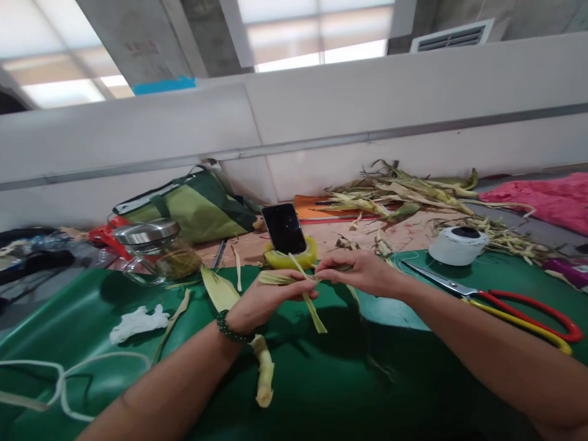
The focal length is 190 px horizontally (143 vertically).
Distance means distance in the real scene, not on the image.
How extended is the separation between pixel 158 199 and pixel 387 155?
705 mm

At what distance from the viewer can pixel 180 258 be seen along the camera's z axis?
0.432m

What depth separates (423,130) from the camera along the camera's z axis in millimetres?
606

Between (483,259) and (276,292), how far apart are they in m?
0.433

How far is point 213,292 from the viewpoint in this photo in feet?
1.185

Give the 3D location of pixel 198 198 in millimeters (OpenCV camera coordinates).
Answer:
(-240, -72, 474)

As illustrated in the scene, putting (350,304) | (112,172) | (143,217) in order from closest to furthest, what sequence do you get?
(350,304) → (143,217) → (112,172)

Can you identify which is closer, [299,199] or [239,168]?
[239,168]

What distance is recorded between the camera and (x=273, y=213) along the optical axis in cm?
42.2

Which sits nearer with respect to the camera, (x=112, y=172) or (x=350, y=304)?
(x=350, y=304)

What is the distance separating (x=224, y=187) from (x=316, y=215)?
33.9 cm

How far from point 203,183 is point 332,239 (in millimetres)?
393

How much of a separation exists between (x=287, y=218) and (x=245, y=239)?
20.2cm

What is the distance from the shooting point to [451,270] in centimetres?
37.6

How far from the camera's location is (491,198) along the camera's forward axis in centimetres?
58.6

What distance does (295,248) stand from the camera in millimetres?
432

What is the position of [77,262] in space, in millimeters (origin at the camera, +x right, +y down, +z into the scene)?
(-674, 174, 583)

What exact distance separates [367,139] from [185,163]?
0.564 meters

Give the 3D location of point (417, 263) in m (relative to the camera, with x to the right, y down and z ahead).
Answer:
(0.258, 0.120, 0.400)

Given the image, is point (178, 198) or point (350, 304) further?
point (178, 198)

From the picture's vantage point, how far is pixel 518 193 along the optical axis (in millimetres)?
545

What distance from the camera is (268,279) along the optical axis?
26.3 cm

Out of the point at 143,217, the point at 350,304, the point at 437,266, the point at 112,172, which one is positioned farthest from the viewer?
the point at 112,172
